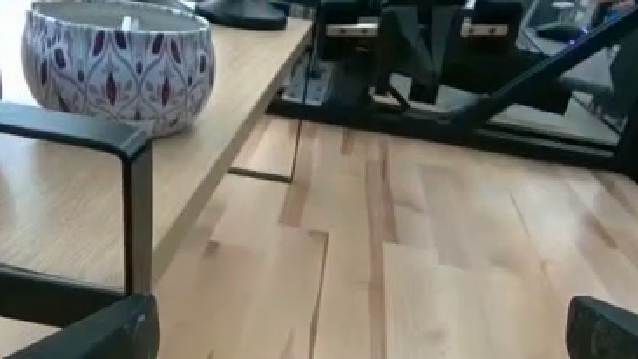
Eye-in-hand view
Find how much deeper point (544, 124) is than point (217, 318) in this image.
A) 44.4 centimeters
B) 9.5 centimeters
C) 20.6 centimeters
A) 44.4 centimeters

Determine whether point (527, 187) is located at a distance greater than 100 centimeters from the camera.
A) Yes
B) No
B) No

How far away does point (260, 264) sit from the point where this was shot?
A) 38.4 centimeters
B) 82.9 centimeters
A) 38.4 centimeters

What's the range from the camera to point (452, 119)?
A) 45.5 centimeters
B) 69.8 centimeters
B) 69.8 centimeters

